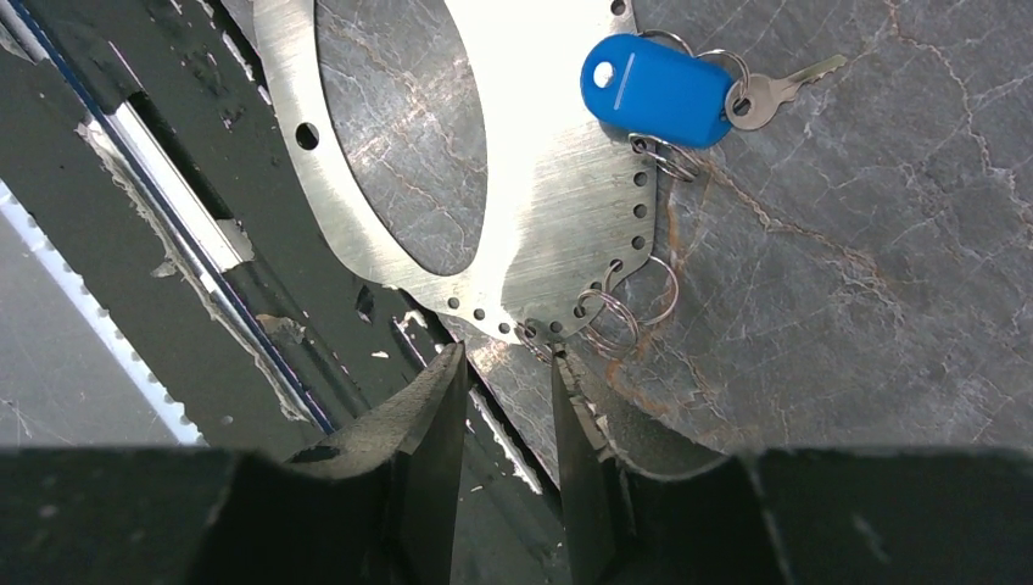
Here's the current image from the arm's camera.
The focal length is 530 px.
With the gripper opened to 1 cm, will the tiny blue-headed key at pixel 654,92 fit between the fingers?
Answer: No
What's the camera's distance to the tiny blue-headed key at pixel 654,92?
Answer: About 13.7 cm
